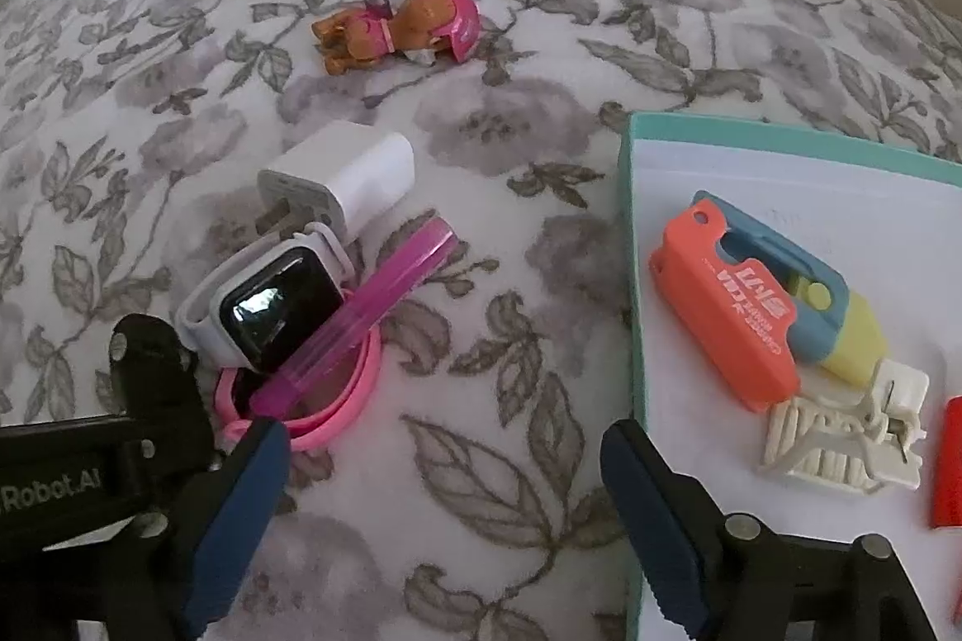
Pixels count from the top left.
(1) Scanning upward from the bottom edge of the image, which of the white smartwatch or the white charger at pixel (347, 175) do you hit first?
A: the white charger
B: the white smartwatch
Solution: B: the white smartwatch
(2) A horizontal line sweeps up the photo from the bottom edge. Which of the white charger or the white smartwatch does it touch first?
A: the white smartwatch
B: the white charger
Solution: A: the white smartwatch
